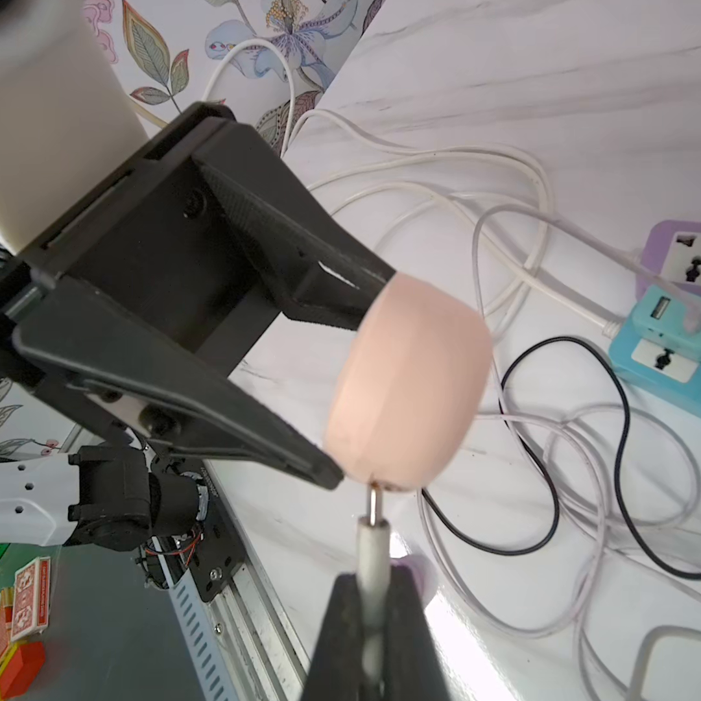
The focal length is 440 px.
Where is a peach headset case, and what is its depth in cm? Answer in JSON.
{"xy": [405, 388], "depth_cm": 8.3}
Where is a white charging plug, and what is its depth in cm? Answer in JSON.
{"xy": [369, 543], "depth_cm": 8.3}
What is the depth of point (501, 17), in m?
0.464
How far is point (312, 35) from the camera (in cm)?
62.1
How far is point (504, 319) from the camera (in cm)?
36.8
